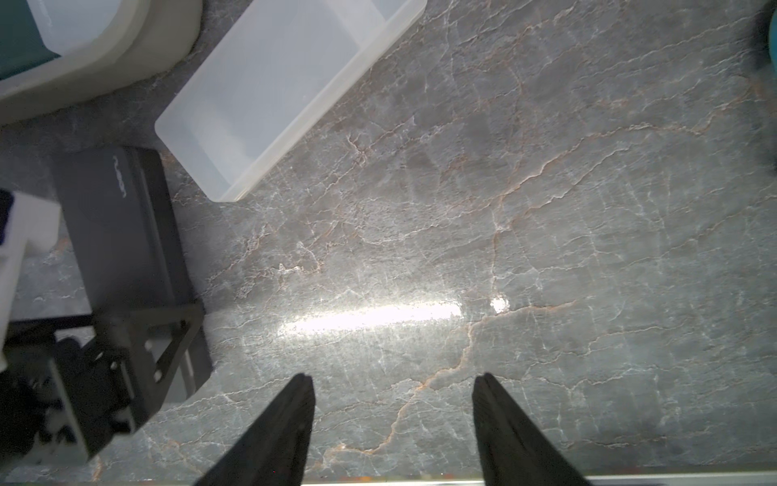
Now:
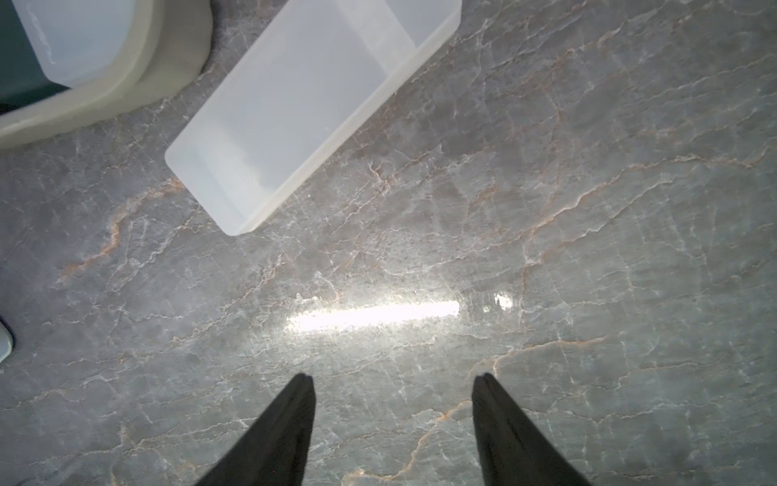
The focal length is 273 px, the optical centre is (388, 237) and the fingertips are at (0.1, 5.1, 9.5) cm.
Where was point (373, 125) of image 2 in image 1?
[351, 99]
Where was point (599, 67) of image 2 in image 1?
[556, 43]
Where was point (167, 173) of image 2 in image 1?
[159, 147]
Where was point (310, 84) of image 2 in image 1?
[289, 56]
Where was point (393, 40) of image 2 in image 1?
[366, 16]
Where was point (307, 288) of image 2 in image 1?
[290, 258]
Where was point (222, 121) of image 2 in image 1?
[209, 94]
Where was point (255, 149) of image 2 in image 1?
[239, 119]
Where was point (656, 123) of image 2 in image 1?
[610, 94]
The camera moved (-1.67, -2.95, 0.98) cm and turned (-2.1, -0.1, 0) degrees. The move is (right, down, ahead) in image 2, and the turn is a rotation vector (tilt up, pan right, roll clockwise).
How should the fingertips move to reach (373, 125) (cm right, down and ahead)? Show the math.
In image 1: (351, 99)
Lens distortion: small, but non-square pixels can throw off triangulation
Depth ≈ 18.3 cm
Right of the camera ≈ -1.0 cm
Down from the camera ≈ -7.1 cm
From the fingertips = (right, down, depth) − fingertips = (-1.0, -7.1, 18.3) − (0.1, 5.1, 9.5) = (-1.1, -12.2, 8.8) cm
Between the fingers? no
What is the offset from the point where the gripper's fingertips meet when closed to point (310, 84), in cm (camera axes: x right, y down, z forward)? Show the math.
In image 1: (289, 56)
Lens distortion: small, but non-square pixels can throw off triangulation
Depth ≈ 15.7 cm
Right of the camera ≈ -4.5 cm
Down from the camera ≈ -8.3 cm
From the fingertips = (right, down, depth) − fingertips = (-4.5, -8.3, 15.7) − (0.1, 5.1, 9.5) = (-4.6, -13.4, 6.2) cm
Between the fingers? no
